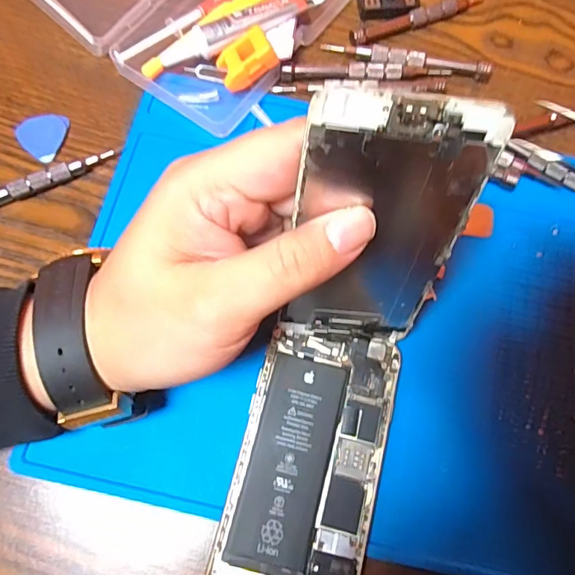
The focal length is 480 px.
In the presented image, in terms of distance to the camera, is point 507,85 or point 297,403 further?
point 507,85

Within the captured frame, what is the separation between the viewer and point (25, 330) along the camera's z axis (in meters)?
0.189

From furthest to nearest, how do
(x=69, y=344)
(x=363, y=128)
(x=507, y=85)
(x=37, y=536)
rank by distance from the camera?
(x=507, y=85) → (x=37, y=536) → (x=69, y=344) → (x=363, y=128)

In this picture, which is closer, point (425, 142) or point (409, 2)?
point (425, 142)

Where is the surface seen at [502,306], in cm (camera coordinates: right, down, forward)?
(11.5, 0.9, 25.5)

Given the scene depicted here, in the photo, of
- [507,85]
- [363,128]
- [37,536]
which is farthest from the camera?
[507,85]

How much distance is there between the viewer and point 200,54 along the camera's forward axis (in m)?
0.281

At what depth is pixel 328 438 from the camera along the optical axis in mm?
237

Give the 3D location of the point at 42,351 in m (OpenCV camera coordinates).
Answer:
(-0.093, 0.024, 0.187)

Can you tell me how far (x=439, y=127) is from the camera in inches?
5.72

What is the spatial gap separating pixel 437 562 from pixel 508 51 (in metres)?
0.298

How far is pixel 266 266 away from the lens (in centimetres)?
16.4

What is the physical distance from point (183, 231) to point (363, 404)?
13.0 centimetres

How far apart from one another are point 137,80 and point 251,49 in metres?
0.072

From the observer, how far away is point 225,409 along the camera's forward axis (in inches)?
9.66

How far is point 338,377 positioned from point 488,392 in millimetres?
78

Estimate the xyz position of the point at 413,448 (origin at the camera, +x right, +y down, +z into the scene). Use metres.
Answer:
(0.063, 0.079, 0.242)

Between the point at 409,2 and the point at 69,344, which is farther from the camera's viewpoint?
the point at 409,2

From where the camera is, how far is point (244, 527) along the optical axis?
227mm

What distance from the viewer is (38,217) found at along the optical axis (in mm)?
269

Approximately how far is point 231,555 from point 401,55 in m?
0.286

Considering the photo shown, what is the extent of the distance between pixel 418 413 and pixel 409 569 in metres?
0.069

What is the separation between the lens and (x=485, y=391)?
24.8cm
